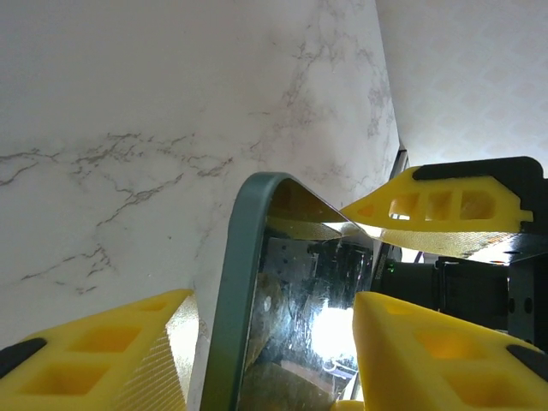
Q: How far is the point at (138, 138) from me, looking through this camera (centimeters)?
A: approximately 13.7cm
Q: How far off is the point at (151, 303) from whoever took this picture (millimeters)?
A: approximately 81mm
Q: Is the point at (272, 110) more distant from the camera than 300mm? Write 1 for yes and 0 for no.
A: 0
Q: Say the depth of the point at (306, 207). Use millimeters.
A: approximately 91mm
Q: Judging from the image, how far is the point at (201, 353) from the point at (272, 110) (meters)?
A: approximately 0.155m
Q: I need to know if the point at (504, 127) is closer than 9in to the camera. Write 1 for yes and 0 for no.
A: 0
